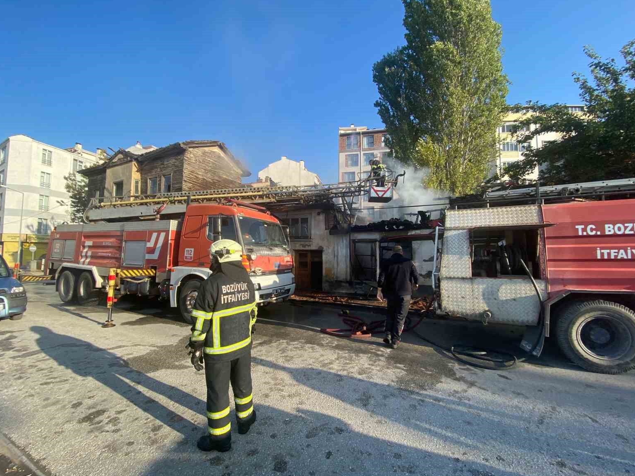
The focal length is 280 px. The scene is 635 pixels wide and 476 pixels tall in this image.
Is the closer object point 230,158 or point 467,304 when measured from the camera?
point 467,304

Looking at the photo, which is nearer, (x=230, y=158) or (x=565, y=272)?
(x=565, y=272)

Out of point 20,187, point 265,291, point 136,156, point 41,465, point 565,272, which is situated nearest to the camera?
point 41,465

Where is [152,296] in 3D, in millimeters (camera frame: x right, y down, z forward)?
(-5026, 1790, 8553)

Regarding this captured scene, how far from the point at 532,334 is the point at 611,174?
7.28 m

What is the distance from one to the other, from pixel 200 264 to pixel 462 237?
17.9ft

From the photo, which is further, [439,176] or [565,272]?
[439,176]

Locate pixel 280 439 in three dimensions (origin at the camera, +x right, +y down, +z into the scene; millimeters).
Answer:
(-339, 1831, 2557)

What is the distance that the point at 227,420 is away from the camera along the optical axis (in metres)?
2.39

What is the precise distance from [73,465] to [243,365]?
146 centimetres

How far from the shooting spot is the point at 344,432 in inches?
105

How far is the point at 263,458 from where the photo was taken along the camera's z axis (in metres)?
2.32

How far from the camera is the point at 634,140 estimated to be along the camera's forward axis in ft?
25.8

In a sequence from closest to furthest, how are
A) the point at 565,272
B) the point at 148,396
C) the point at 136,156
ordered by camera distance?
the point at 148,396 → the point at 565,272 → the point at 136,156

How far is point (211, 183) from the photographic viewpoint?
62.5ft

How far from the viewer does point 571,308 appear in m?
4.46

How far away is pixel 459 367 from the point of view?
437 centimetres

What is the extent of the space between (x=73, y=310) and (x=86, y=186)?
20.6 meters

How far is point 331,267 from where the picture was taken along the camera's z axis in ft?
44.2

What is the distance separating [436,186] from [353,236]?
4804 mm

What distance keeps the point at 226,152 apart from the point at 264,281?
1657 centimetres

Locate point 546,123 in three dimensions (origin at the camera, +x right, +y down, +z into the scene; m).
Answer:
(7.89, -3.96, 9.89)

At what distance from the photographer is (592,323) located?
4413mm
